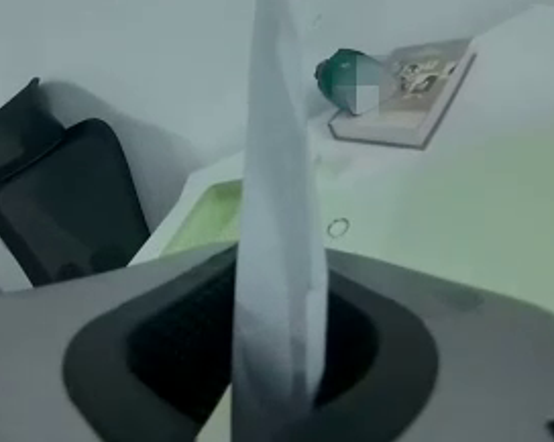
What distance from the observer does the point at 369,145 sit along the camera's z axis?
0.464 meters

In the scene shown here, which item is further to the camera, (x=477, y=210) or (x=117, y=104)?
(x=117, y=104)

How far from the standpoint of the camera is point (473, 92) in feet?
1.322

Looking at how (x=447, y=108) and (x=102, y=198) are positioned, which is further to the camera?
(x=102, y=198)

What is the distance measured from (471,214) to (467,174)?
0.200ft

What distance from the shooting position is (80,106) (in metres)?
0.642

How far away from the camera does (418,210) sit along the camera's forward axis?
344 millimetres

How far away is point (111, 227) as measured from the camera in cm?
68.9

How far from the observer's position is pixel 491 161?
1.057 feet

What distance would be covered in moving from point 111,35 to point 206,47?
226mm

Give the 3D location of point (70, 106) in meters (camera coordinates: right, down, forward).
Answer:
(-0.521, -0.247, 0.640)

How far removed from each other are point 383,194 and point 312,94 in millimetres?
341

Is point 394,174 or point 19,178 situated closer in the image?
point 394,174

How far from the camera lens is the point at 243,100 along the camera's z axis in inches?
25.19

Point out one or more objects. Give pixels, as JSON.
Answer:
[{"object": "paper", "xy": [269, 113]}]

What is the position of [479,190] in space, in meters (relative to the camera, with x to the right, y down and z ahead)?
(0.220, -0.019, 0.312)

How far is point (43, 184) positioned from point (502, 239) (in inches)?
34.93

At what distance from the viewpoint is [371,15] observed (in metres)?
0.513
